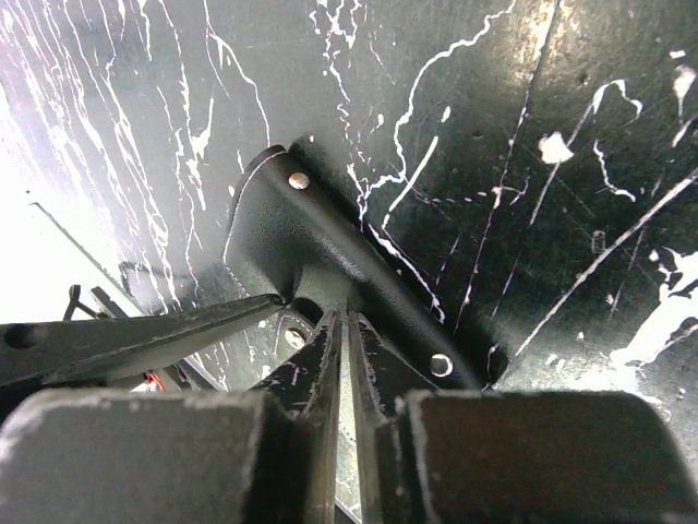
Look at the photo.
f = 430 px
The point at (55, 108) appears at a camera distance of 306 mm.
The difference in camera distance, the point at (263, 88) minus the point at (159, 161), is -82 mm.
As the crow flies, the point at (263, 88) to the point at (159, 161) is 109 mm.
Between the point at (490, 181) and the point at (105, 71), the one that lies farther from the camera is the point at (105, 71).
